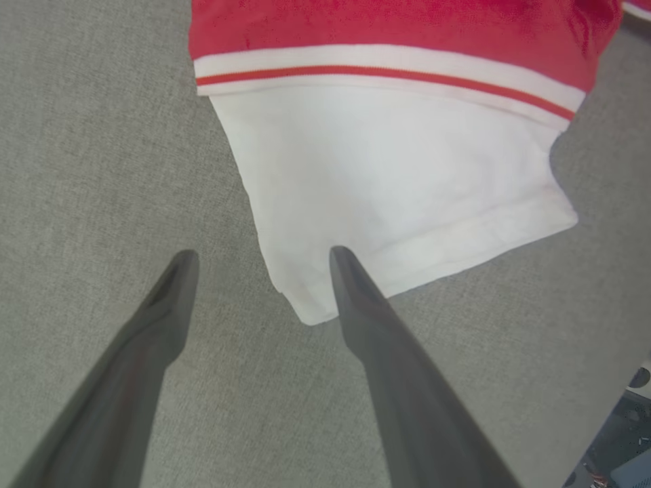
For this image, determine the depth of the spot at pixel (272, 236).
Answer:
0.167 meters
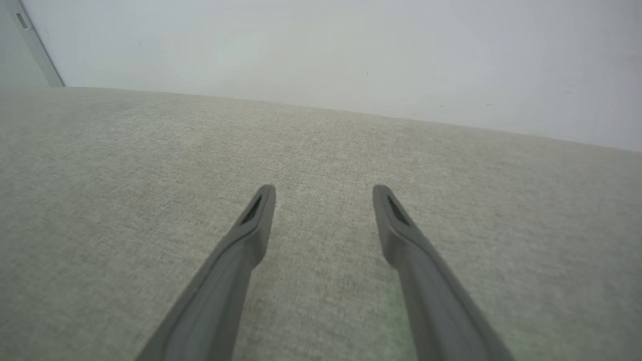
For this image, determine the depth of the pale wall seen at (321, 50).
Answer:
0.413 meters
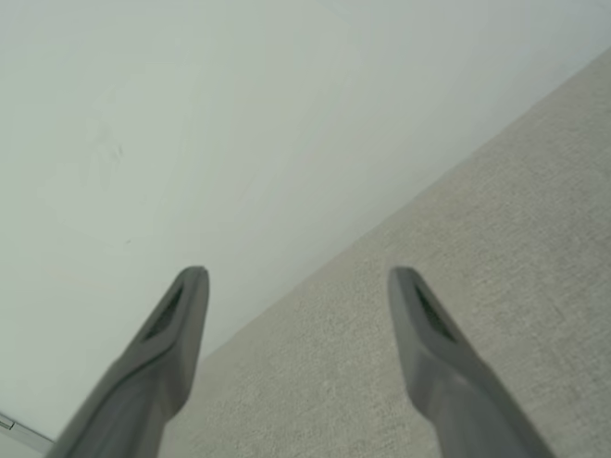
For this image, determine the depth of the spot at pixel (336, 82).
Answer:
0.562 meters
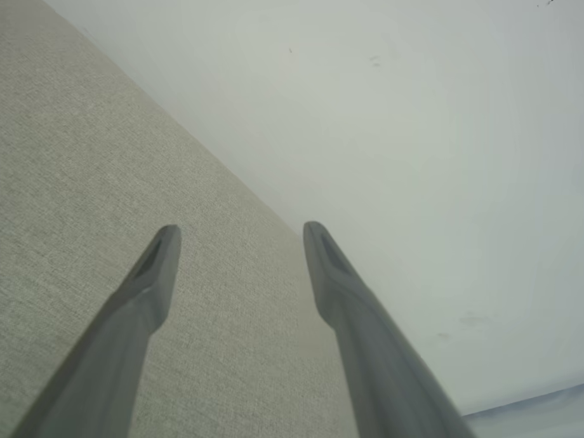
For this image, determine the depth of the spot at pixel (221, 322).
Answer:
0.262 meters
